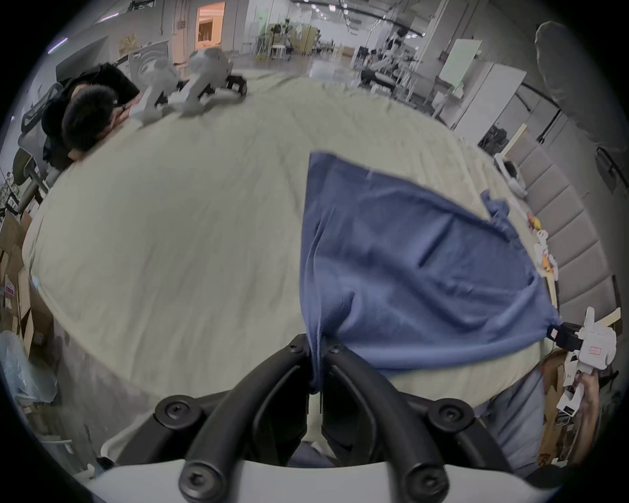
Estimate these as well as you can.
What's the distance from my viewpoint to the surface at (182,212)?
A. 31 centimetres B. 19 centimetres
B
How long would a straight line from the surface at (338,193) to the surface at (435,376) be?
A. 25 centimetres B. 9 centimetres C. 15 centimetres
A
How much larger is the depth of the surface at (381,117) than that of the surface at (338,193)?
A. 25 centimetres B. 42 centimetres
A
